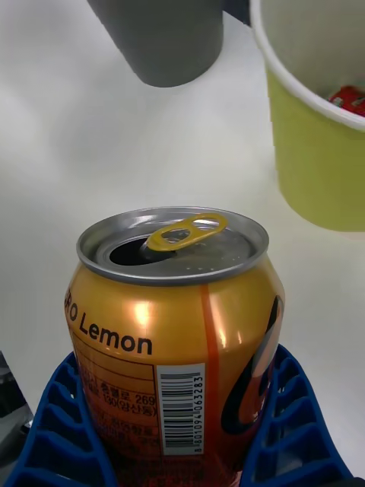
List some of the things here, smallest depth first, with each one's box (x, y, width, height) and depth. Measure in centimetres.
yellow-green paper cup: [251, 0, 114, 231], 28.1 cm
gray cup: [87, 0, 136, 87], 38.6 cm

